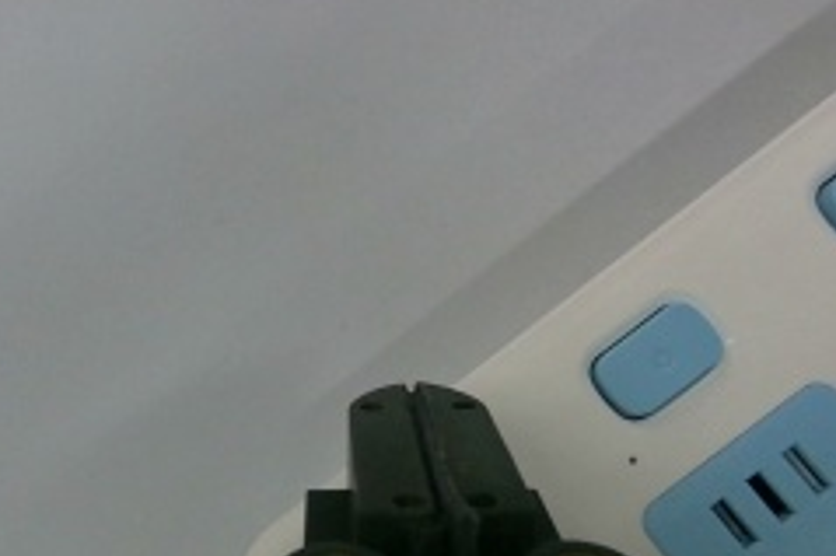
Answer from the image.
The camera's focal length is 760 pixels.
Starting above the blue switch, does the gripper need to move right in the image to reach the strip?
yes
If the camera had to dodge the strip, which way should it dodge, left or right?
left
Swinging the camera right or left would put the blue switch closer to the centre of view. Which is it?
right
